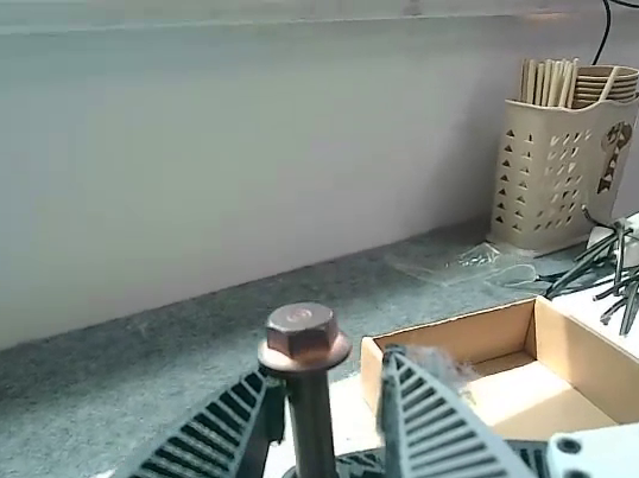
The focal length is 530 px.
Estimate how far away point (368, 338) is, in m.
0.36
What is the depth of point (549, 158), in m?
0.54
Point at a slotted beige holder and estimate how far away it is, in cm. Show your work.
Location: (561, 160)
Edge pixels: (550, 252), (573, 109)
Size in the image = sqrt((573 - 550)^2 + (252 - 109)^2) = 145 px
Actual size: about 15.2 cm
Depth = focal length * actual size / size in the image = 530 * 15.2 / 145 = 55.6 cm
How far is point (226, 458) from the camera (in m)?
0.10
